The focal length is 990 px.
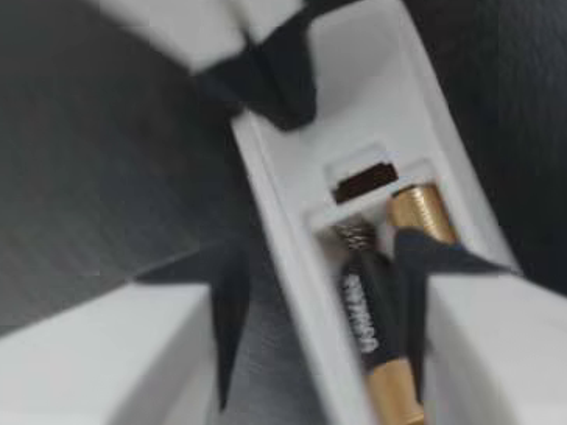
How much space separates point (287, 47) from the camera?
20.8cm

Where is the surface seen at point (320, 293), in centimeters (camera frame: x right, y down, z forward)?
(0.8, 1.8, 22.0)

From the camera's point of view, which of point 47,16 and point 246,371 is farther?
point 47,16

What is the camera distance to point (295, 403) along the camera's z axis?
238 millimetres

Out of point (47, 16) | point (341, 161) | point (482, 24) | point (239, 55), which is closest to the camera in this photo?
point (239, 55)

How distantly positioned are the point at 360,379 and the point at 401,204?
0.040m

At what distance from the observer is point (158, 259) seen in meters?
0.266

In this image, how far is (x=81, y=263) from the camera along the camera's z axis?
274mm

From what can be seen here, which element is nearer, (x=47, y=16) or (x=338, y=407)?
(x=338, y=407)

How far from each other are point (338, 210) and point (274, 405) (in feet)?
0.170

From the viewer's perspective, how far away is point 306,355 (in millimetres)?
242

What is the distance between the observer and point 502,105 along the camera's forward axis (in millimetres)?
247

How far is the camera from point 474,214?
8.43 inches

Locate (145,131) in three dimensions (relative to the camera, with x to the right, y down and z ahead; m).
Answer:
(-0.039, -0.023, 0.281)

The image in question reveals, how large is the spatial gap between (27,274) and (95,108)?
0.052m

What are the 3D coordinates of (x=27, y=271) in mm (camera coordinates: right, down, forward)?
(-72, 17, 280)

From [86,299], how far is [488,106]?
0.118 m

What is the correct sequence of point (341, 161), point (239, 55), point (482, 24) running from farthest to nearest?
point (482, 24)
point (341, 161)
point (239, 55)

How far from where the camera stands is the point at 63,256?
0.277 meters

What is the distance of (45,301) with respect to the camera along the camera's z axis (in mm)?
274

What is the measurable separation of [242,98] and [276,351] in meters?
0.067

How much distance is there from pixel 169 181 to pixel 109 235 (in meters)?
0.022

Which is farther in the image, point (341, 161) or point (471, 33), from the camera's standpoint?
point (471, 33)
